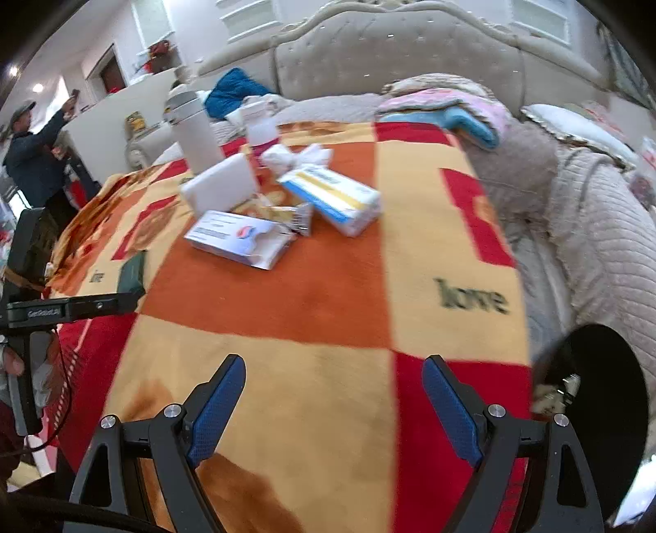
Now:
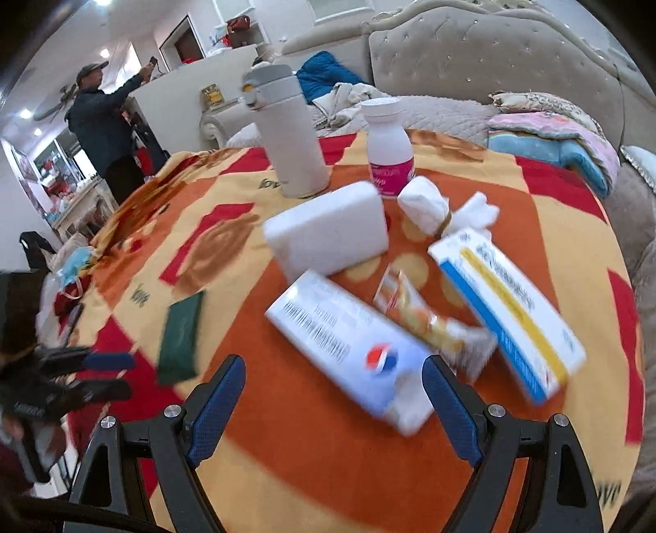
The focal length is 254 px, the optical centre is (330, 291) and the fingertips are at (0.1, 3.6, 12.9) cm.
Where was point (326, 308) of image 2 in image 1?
[217, 222]
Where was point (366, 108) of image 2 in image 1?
[242, 112]
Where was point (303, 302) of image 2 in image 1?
[204, 224]
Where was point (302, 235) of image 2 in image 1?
[201, 189]
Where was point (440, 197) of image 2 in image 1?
[288, 152]
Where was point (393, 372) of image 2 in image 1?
[253, 234]
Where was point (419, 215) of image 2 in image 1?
[275, 166]
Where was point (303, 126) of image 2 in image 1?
[208, 132]
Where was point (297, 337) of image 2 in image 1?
[201, 242]
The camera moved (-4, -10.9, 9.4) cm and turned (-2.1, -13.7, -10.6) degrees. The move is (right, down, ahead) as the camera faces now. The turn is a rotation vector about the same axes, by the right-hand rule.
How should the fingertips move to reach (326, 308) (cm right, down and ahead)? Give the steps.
Same point in image 1: (217, 222)
Lens distortion: too large to triangulate
Estimated depth ≈ 16.6 cm
Right of the camera = (x − centre x) × depth ÷ focal length = (326 − 330) × 16.6 ÷ 254 = -0.3 cm
Down from the camera = (y − centre y) × depth ÷ focal length = (308 − 291) × 16.6 ÷ 254 = 1.1 cm
Offset = (right, down, depth) − fingertips = (-0.3, 1.1, 16.6) − (0.1, 3.6, 12.9) = (-0.4, -2.5, 3.7) cm
Between the fingers? no
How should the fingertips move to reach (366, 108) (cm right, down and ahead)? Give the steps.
Same point in image 1: (242, 112)
Lens distortion: too large to triangulate
Estimated depth ≈ 18.7 cm
Right of the camera ≈ 3.3 cm
Down from the camera ≈ -16.8 cm
Offset = (right, down, depth) − fingertips = (3.3, -16.8, 18.7) − (0.1, 3.6, 12.9) = (3.2, -20.4, 5.8) cm
Between the fingers? no
